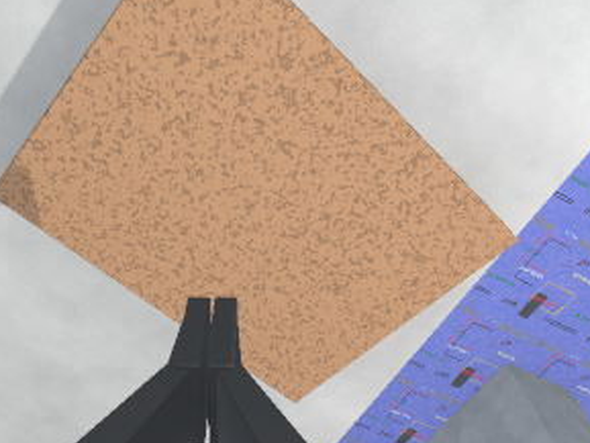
Operator: From the camera, how far is the box at <246, 168>?
1) 0.185 metres
2) 0.102 metres
Robot: 1
Operator: In terms of distance from the camera, does the spot at pixel <364, 235> exceed the spot at pixel <70, 92>?
1) No
2) Yes
Robot: 2
Operator: The spot at pixel <215, 241> or the spot at pixel <292, 50>: which one is farther away from the camera?
1) the spot at pixel <215, 241>
2) the spot at pixel <292, 50>
Robot: 1
Operator: What's nearer the camera in this picture, the spot at pixel <368, 317> or the spot at pixel <407, 131>?
1) the spot at pixel <407, 131>
2) the spot at pixel <368, 317>
Robot: 1
